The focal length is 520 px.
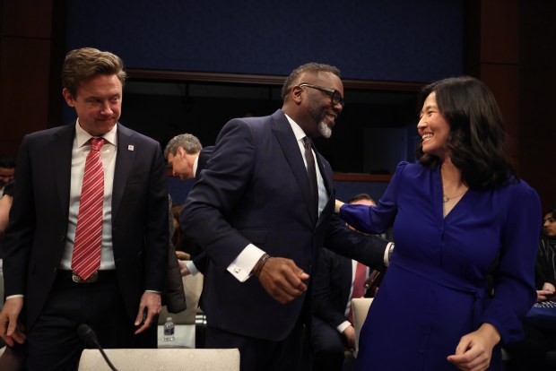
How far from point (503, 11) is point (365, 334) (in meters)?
5.10

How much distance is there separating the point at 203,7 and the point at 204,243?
15.4 ft

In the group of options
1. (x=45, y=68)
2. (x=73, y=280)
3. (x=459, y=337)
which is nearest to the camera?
(x=459, y=337)

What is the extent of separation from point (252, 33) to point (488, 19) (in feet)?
8.18

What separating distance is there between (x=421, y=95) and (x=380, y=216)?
15.5 inches

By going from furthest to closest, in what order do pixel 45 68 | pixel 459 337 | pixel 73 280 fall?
pixel 45 68, pixel 73 280, pixel 459 337

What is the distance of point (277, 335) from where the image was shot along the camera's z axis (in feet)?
4.98

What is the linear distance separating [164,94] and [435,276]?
9727 millimetres

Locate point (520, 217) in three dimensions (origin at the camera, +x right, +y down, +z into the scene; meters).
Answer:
(0.61, 0.08, 1.31)

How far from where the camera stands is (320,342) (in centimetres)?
312

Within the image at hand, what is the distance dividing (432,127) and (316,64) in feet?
1.73

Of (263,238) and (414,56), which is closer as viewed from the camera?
(263,238)

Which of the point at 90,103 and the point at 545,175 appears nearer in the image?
the point at 90,103

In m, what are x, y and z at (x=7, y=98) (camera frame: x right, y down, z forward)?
(-2.62, -0.85, 5.08)

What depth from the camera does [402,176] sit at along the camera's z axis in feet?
5.11

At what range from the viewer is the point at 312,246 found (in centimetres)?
158

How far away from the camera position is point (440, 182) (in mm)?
1453

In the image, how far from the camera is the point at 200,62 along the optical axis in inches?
220

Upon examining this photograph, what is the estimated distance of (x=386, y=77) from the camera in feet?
19.0

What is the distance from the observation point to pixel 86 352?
1.34 m

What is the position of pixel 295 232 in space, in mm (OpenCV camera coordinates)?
(51, 138, 1534)

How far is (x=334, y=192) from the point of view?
5.72 ft
